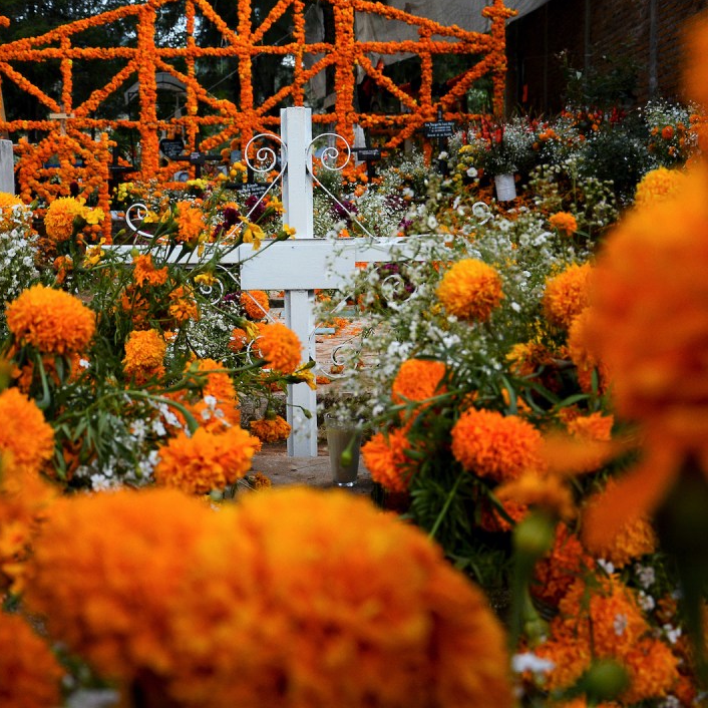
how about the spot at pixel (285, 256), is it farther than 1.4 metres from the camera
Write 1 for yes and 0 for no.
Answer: 1
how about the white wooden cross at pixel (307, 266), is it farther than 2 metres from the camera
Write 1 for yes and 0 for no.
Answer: 1
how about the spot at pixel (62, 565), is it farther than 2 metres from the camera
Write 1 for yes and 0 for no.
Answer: 0
